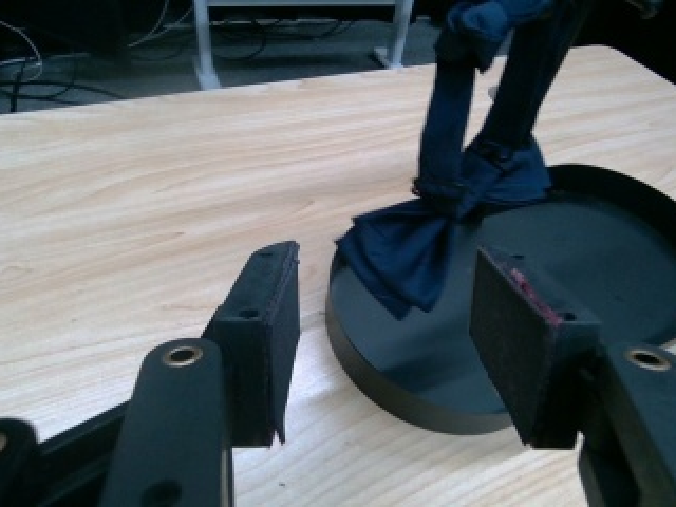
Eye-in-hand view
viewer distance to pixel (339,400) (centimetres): 25.0
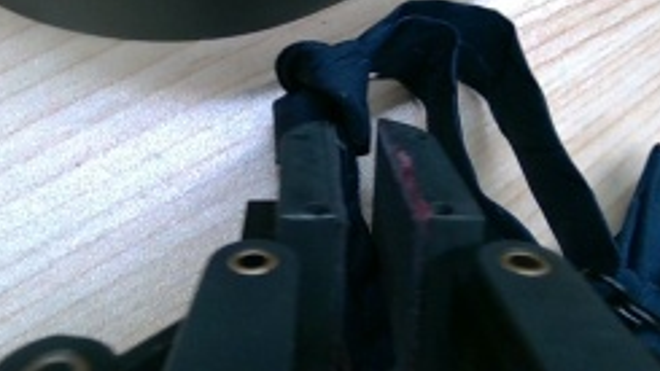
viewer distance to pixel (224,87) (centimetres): 11.9
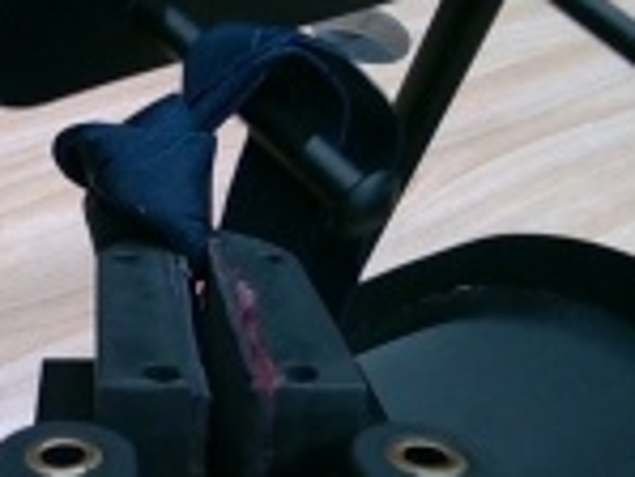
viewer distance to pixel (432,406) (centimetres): 32.3
